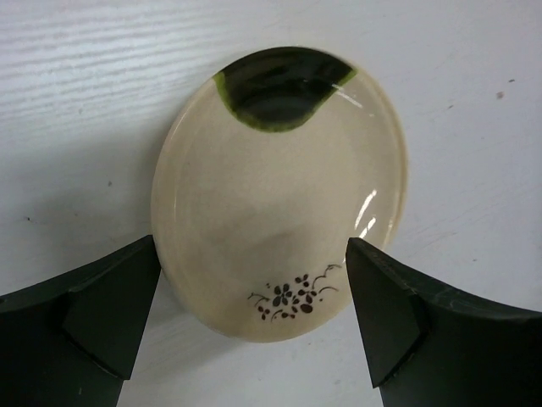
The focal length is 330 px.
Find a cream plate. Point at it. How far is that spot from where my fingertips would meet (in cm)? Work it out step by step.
Where the fingertips would meet: pixel (252, 244), depth ≈ 14.9 cm
Cream plate: pixel (279, 186), depth ≈ 19.3 cm
Forward = object depth - fingertip depth = 19.3 - 14.9 = 4.4 cm
Right of the fingertips ≈ 1.4 cm
Down from the fingertips ≈ -2.8 cm
Straight-line distance = √(forward² + right² + down²) = √(4.4² + 1.4² + (-2.8)²) = 5.4 cm
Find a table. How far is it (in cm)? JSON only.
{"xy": [76, 102], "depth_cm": 14.3}
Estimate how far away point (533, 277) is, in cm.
34.5
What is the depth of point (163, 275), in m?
0.177
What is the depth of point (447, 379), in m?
0.068
